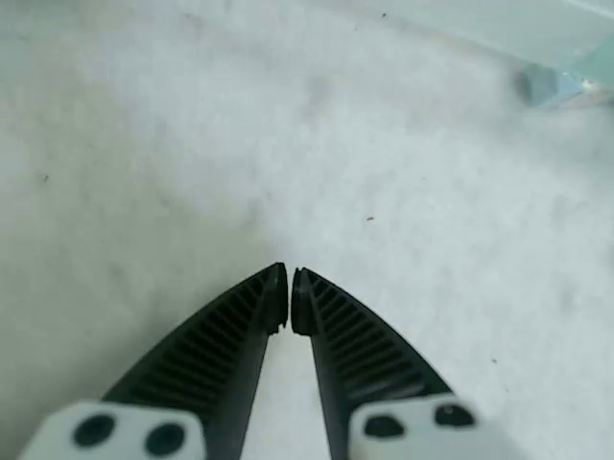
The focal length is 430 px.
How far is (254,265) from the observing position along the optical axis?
170 mm

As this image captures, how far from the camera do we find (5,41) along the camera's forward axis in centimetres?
16.1

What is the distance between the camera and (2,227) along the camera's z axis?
15.4 centimetres

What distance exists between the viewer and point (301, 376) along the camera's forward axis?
0.535 feet
